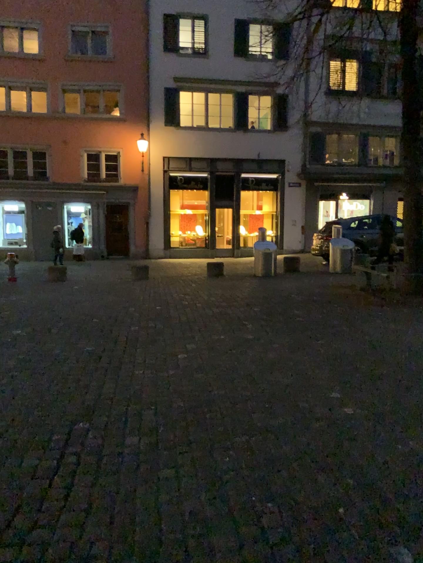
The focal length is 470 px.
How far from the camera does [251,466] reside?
242 cm

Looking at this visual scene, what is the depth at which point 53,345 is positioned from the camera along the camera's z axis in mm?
4719

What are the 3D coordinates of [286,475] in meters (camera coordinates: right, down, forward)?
(0.38, 1.00, 2.33)

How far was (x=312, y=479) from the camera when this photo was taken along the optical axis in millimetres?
2295

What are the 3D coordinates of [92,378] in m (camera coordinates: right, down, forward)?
(-0.96, 0.84, 3.79)

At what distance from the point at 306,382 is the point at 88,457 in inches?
71.5

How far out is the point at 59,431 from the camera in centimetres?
285

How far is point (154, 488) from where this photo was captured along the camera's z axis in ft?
7.34

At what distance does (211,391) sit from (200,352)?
105cm

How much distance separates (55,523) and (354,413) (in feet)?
6.41

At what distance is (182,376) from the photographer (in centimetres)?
385

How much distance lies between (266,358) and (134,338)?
1.49 meters

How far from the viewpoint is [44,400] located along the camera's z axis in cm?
333

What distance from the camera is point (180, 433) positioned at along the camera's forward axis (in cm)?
281

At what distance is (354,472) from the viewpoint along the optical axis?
235 centimetres

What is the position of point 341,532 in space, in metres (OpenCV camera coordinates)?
(0.54, 1.06, 1.92)

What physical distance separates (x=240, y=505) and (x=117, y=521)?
543 mm
